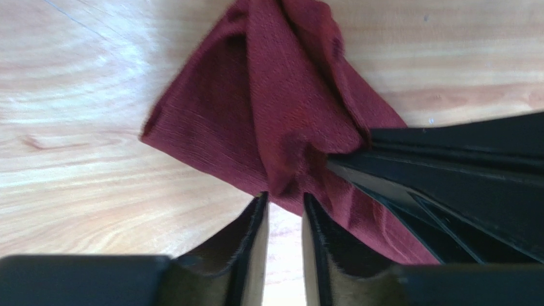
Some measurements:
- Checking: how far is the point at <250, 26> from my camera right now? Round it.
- about 5 in
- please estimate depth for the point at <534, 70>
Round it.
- about 8 in
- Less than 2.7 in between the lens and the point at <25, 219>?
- no
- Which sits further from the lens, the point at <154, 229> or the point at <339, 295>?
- the point at <154, 229>
